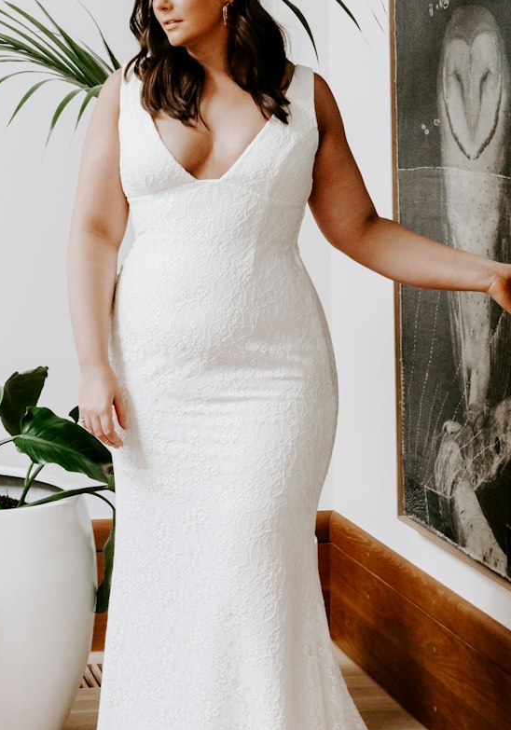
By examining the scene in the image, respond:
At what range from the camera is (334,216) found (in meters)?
2.51

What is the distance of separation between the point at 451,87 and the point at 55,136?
3.98ft

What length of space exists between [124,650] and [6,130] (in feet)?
5.12

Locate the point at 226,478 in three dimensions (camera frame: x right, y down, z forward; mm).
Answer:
(-49, 190, 2331)

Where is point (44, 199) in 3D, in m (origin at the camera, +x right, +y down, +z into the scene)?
(-0.55, -0.43, 3.55)

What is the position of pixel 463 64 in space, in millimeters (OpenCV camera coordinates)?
(414, -596, 2711)

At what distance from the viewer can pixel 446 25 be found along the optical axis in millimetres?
2790

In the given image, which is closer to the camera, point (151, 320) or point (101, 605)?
point (151, 320)

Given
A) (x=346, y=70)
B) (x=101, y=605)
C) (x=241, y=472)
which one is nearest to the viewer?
(x=241, y=472)

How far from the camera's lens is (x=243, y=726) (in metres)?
2.33

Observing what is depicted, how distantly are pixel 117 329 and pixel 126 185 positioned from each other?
0.84 ft

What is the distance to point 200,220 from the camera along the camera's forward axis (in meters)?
2.32

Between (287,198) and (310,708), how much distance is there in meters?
0.86

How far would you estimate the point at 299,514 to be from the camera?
2.34 m

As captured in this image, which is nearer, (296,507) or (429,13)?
(296,507)

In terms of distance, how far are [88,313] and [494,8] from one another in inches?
37.6

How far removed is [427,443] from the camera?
3.03m

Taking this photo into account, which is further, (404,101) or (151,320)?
(404,101)

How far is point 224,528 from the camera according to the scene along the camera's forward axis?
2320 millimetres

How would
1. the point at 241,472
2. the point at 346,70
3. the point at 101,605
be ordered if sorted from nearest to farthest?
1. the point at 241,472
2. the point at 101,605
3. the point at 346,70

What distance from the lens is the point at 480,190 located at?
2.67 meters

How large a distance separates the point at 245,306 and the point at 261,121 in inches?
12.6

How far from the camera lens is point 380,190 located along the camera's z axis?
10.8 ft
